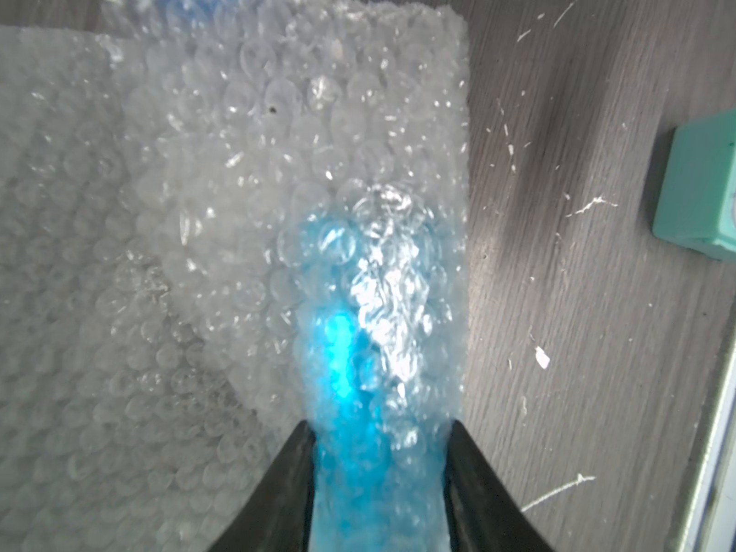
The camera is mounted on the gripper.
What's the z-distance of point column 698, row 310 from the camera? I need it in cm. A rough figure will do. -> 17cm.
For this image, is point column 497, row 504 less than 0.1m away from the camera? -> Yes.
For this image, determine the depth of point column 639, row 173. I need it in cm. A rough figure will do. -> 16cm.
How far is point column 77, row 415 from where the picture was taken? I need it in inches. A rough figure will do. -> 4in.
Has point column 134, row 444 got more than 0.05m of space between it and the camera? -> Yes.
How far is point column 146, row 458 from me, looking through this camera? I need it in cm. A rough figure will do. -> 12cm.
